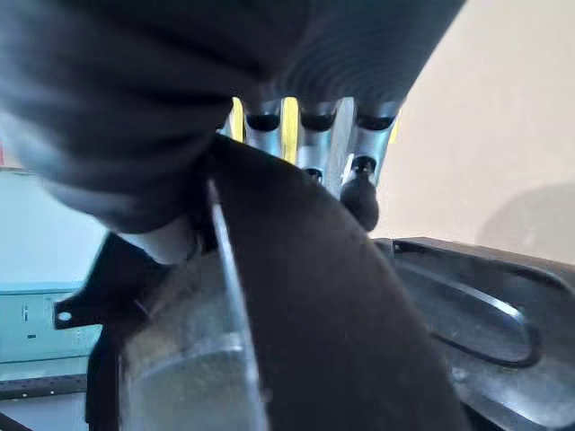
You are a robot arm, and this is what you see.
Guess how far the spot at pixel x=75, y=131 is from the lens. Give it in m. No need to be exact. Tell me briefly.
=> About 0.05m from the camera.
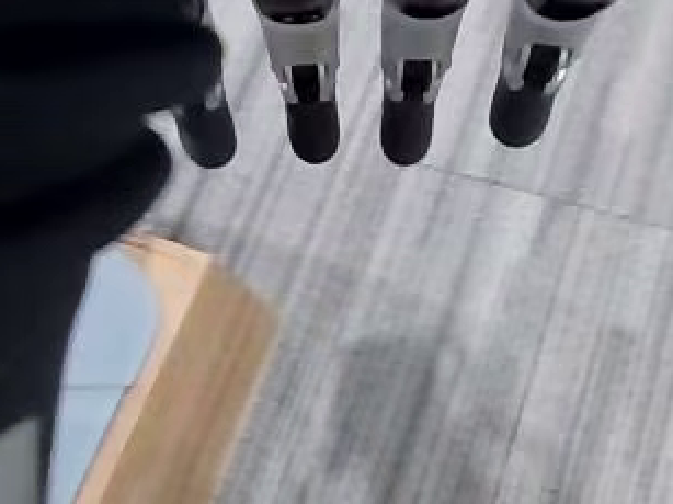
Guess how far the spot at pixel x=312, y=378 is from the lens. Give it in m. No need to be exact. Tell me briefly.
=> About 0.64m from the camera.
